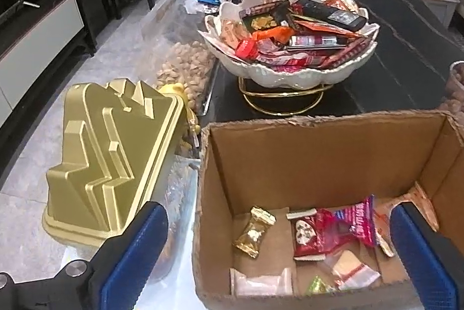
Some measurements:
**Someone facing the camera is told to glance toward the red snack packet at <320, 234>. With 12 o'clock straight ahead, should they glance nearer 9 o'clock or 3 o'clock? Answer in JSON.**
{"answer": "9 o'clock"}

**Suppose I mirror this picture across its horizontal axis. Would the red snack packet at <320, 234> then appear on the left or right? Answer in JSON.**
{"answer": "right"}

